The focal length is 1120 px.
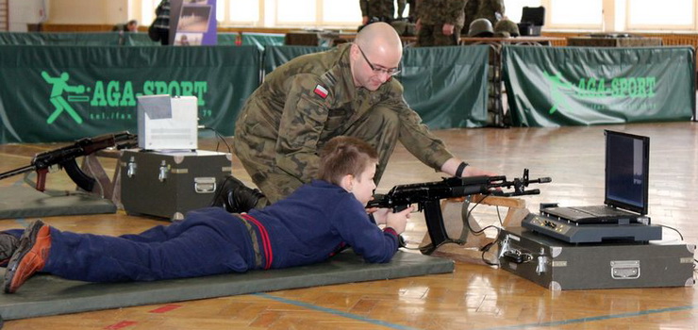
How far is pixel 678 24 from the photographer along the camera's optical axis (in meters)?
26.1

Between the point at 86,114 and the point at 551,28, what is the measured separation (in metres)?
17.1

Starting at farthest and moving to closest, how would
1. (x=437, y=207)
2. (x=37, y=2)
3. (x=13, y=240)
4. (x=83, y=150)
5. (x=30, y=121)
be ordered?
(x=37, y=2) > (x=30, y=121) > (x=83, y=150) > (x=437, y=207) > (x=13, y=240)

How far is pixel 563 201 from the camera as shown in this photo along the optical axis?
8.47 m

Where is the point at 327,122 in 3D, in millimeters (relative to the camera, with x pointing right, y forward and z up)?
(-119, 6301, 241)

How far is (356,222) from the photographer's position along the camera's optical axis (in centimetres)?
523

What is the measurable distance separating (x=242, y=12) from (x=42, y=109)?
20.4 meters

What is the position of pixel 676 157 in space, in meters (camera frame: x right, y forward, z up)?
(3.50, 11.96, 0.08)

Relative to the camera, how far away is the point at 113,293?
188 inches

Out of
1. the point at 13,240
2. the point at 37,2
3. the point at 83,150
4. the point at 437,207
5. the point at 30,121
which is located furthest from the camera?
the point at 37,2

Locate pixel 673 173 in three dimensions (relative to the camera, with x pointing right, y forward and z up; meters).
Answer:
(3.05, 10.51, -0.08)

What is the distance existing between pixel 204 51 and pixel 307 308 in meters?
8.74

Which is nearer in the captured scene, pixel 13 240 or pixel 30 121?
pixel 13 240

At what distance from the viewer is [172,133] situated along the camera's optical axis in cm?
785

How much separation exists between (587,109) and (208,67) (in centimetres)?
586

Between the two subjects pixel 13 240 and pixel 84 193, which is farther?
pixel 84 193

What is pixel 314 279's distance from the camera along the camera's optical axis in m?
5.28

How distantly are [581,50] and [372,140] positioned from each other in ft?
32.6

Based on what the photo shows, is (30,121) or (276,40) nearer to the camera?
(30,121)

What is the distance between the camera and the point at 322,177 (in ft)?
17.6

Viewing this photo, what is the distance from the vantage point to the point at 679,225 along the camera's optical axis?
7.29 meters

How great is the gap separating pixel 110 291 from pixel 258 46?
9134mm

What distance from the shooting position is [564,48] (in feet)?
51.4
